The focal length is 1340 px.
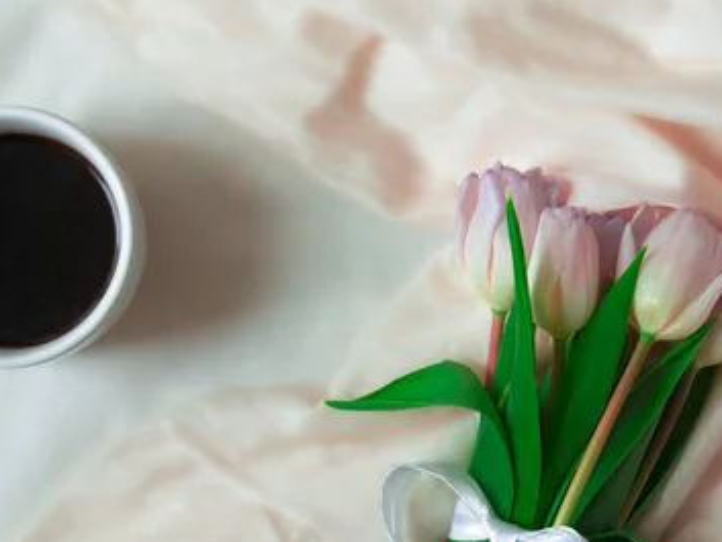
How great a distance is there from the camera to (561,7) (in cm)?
64

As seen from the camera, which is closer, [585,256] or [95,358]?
[585,256]

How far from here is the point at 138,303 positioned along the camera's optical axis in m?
0.69

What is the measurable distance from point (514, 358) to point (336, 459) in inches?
4.8

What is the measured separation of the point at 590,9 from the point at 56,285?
0.29 m

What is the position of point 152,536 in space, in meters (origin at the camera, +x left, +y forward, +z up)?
(0.11, 0.68, -0.14)

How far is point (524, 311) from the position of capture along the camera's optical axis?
0.59 meters

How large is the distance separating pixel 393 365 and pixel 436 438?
0.04m

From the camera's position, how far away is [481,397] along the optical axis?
61 cm

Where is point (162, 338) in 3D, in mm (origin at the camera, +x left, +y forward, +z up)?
(103, 692, -35)

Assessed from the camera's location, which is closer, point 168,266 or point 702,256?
point 702,256

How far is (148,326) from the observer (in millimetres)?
692

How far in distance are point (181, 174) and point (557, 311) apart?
0.22 meters

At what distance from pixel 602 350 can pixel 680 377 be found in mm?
46

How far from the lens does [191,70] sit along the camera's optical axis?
68 cm

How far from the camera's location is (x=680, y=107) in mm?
622

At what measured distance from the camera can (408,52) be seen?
67cm

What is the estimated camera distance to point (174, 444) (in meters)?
0.69

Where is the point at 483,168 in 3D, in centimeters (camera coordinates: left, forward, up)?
(-6, 68, 5)

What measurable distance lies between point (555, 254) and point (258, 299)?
177 mm
